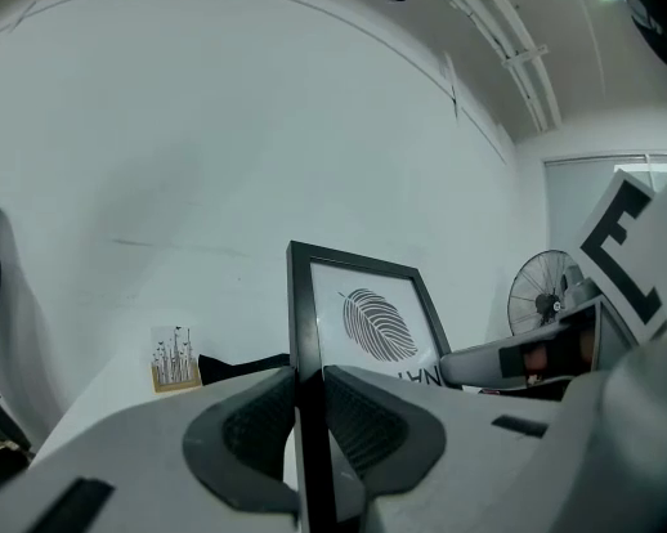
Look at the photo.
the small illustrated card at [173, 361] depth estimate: 31.3 centimetres
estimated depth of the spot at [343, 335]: 13.4 centimetres
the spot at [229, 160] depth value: 41.6 centimetres
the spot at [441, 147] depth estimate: 82.3 centimetres
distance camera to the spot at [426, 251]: 79.3 centimetres
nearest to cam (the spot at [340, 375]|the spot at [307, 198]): the spot at [340, 375]
